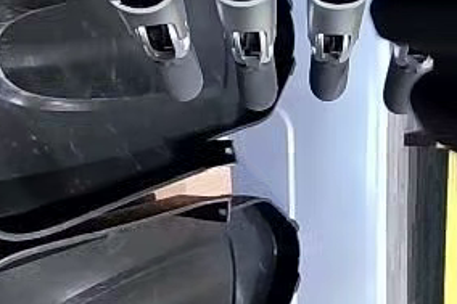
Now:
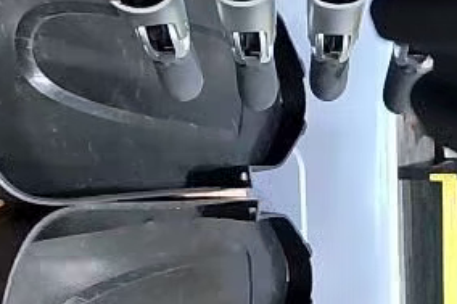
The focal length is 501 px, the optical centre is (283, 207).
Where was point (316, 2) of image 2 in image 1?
on the gripper
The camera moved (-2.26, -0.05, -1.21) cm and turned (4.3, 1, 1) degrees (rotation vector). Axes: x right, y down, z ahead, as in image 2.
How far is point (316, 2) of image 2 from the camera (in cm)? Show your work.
Match in image 1: it moves with the camera, so can't triangulate
Depth ~ 14.8 cm
